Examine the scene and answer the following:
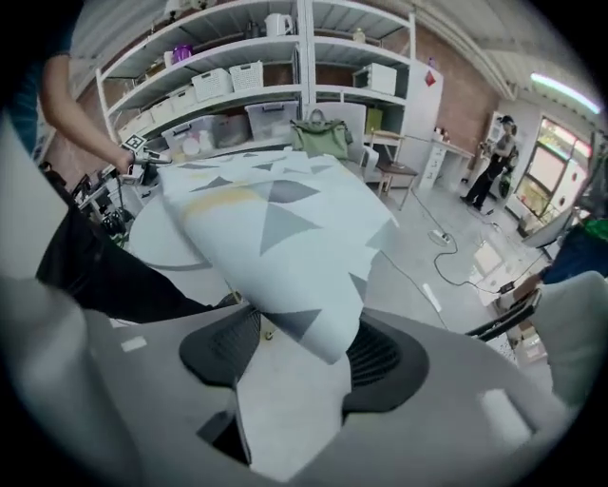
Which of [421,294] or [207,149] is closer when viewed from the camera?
[421,294]

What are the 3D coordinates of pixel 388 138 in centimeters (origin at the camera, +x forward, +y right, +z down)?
(111.4, 83.8, -101.3)

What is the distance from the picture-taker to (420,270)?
85.2cm

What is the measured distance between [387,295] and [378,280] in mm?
110

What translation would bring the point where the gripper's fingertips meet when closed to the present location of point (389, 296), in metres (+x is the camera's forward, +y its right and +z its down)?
(0.652, 0.533, 0.285)

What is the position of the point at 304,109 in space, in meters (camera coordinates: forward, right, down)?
(0.900, 0.008, -1.038)

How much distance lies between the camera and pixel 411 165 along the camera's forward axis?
143.8cm

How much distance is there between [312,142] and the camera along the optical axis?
0.897 meters

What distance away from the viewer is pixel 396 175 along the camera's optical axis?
3.392 feet

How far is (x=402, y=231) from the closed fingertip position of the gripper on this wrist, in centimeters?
135.1

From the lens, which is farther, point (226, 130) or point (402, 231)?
point (402, 231)

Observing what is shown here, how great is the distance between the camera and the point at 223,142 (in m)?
0.972

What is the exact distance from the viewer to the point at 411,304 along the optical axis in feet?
2.307

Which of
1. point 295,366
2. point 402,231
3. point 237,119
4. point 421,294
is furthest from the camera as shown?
point 402,231

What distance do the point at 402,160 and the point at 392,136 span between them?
0.381 metres

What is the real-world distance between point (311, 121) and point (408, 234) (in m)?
1.235

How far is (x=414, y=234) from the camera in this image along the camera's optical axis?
1.090 meters

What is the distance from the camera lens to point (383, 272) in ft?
2.855

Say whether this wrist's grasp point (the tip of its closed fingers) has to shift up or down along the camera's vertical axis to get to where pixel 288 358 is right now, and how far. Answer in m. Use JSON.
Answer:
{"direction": "down", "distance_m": 0.542}

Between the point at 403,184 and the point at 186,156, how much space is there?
8.062 ft

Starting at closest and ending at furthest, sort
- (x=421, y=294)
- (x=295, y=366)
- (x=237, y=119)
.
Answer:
(x=295, y=366) → (x=421, y=294) → (x=237, y=119)

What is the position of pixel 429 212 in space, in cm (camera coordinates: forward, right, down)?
(130.0, 144.1, -32.0)

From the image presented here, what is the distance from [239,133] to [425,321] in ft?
6.155

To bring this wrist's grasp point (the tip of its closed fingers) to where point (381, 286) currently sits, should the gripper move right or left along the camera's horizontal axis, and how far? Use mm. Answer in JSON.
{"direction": "right", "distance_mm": 494}

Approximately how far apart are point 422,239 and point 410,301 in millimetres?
645

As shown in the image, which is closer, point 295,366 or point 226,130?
point 295,366

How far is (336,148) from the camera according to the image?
901 mm
